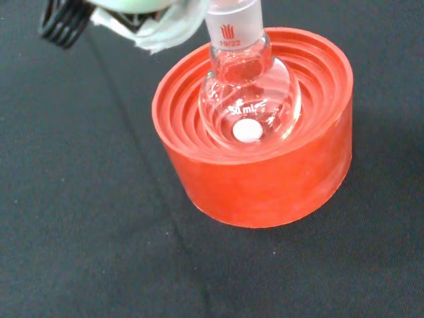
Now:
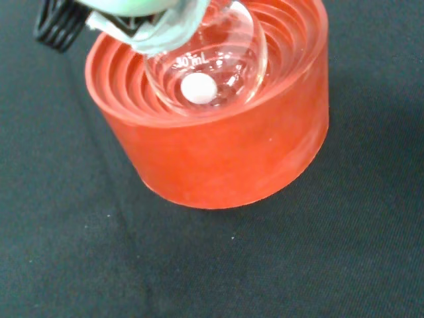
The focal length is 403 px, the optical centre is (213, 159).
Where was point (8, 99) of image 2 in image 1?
[68, 130]
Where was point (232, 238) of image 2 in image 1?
[274, 253]
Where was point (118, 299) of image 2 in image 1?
[181, 303]
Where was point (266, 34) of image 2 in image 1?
[299, 81]
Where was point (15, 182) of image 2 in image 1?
[83, 204]
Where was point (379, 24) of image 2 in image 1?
[393, 65]
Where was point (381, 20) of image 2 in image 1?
[394, 62]
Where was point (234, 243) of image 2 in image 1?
[275, 257]
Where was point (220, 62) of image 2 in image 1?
[263, 108]
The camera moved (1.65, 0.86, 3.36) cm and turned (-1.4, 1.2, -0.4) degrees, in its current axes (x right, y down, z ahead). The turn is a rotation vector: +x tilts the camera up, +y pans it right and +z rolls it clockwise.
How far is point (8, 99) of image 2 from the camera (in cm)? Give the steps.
In image 1: (68, 130)
Lens distortion: small
Without the rotation = (68, 130) rotated by (1.4, -1.2, 0.4) degrees = (58, 119)
Shift in x = 58 − 8 = 50 px
Pixels from centre = 58 − 213 = -155 px
Depth = (focal length × move right − pixels from centre × move ahead) / shift = (403 × 1.65 − (-155) × 3.36) / 50 = (664.95 − (-520.8)) / 50 = 1185.75 / 50 = 23.7 cm
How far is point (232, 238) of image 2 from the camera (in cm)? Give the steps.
In image 1: (274, 253)
Lens distortion: small
Without the rotation = (274, 253) rotated by (1.4, -1.2, 0.4) degrees = (264, 243)
Shift in x = 264 − 232 = 32 px
Pixels from centre = 264 − 213 = 51 px
Depth = (focal length × move right − pixels from centre × move ahead) / shift = (403 × 1.65 − 51 × 3.36) / 32 = (664.95 − 171.36) / 32 = 493.59 / 32 = 15.4 cm
